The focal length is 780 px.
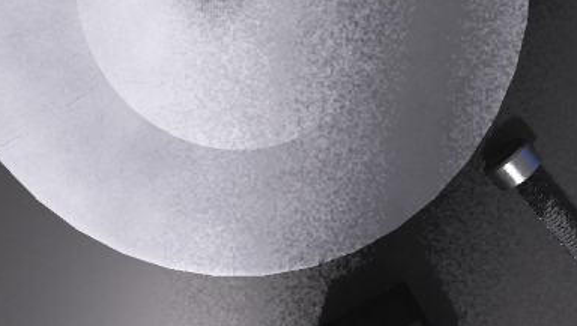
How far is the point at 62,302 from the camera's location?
24.6 centimetres

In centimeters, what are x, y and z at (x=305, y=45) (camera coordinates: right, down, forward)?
(0.5, -3.3, 22.5)

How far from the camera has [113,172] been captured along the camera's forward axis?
0.23m

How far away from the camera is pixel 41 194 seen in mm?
222

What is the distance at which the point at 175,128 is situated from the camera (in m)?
0.23

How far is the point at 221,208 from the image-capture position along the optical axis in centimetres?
22.7

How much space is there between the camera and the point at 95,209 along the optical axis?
0.734ft

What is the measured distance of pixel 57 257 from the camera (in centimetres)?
24.4

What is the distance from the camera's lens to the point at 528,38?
22.7 cm
